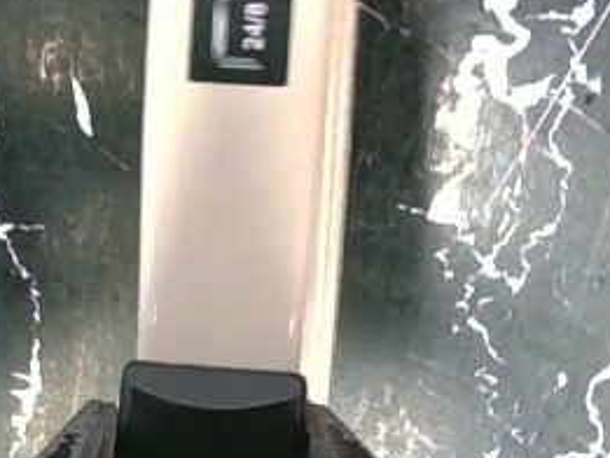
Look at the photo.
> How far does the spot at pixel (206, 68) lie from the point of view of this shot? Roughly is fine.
It's roughly 12 centimeters from the lens.
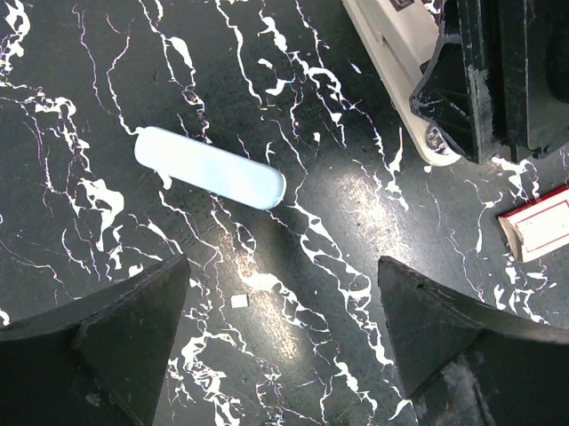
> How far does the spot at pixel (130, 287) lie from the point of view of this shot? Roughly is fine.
It's roughly 10 centimeters from the lens.
